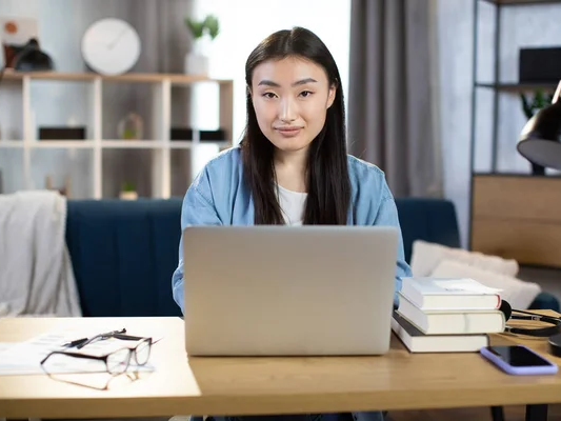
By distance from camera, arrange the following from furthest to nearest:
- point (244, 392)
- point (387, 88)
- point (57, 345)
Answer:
point (387, 88) > point (57, 345) > point (244, 392)

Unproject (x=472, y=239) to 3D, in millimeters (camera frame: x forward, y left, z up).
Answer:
(3917, -882, -133)

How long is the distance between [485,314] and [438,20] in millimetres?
3182

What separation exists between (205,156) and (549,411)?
8.01ft

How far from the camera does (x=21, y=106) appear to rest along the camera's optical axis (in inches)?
188

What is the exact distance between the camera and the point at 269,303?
1.35m

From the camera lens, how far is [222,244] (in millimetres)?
1326

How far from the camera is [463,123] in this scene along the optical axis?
14.5 ft

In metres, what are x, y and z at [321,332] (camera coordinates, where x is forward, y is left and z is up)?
(1.39, -0.07, -0.20)

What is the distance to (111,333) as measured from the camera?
1566mm

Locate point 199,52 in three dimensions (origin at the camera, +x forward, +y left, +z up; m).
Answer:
(4.65, 0.44, 0.86)

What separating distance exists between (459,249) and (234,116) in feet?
5.91

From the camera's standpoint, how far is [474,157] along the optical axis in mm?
4246

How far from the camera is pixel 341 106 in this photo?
1.96m

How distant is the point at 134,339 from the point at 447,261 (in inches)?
72.5

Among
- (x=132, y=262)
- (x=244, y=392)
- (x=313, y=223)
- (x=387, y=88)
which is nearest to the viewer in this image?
(x=244, y=392)

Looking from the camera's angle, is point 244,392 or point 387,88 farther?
point 387,88

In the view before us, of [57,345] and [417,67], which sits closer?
[57,345]

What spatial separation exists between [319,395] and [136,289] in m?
1.79

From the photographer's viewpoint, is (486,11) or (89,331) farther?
(486,11)

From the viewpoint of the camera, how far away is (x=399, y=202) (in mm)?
3352

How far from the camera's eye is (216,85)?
4.95 m

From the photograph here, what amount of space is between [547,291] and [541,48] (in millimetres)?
1200
